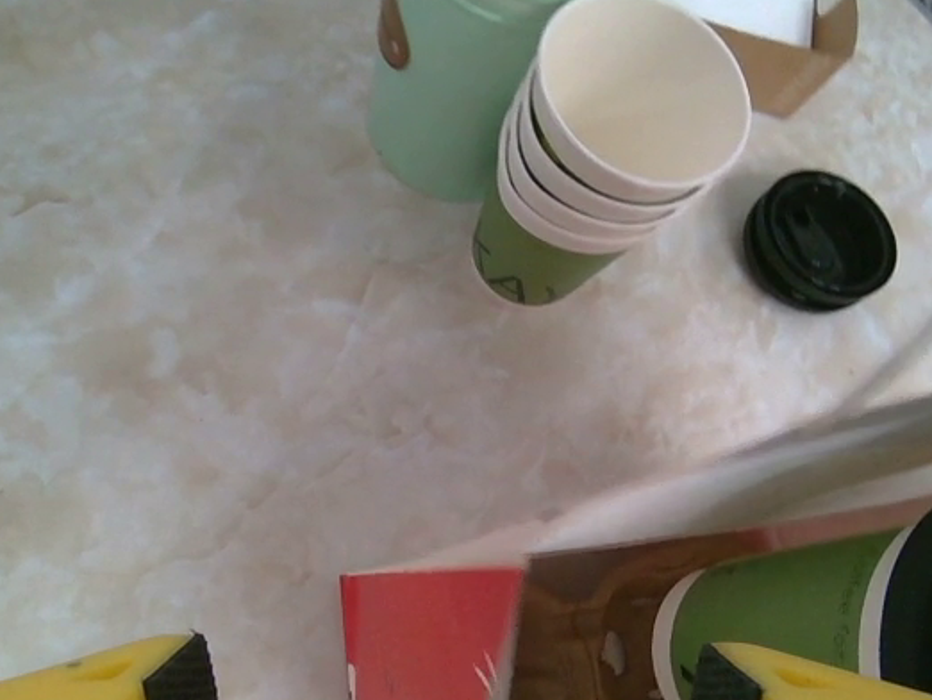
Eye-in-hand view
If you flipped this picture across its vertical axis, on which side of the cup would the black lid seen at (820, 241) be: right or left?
Left
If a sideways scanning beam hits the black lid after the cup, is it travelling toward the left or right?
Right
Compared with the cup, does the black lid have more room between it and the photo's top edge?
Yes
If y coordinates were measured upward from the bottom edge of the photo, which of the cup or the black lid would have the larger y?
The cup
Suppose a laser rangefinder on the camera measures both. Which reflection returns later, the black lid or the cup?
The black lid
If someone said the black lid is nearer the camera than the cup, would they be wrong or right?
Wrong
